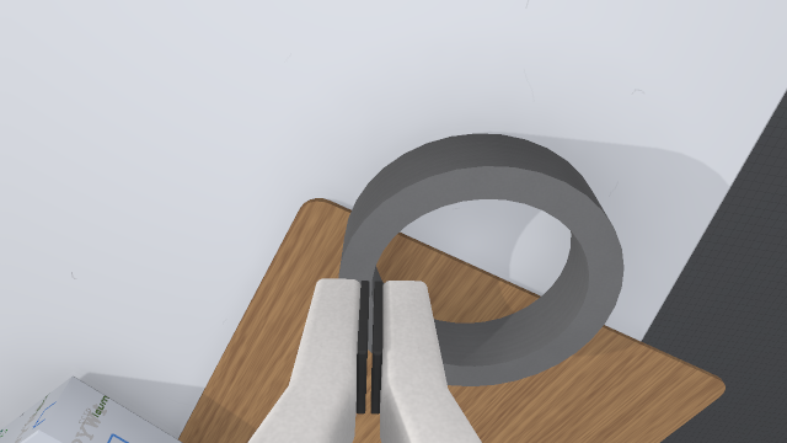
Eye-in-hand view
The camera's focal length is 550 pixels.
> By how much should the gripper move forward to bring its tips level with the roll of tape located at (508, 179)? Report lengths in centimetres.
5.5
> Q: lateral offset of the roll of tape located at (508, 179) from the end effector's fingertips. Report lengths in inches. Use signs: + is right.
1.6
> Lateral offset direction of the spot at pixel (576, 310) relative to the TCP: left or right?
right
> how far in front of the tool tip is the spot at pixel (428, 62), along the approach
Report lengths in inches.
3.2
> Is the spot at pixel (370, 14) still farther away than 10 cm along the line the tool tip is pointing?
No.
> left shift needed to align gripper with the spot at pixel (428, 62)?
No.
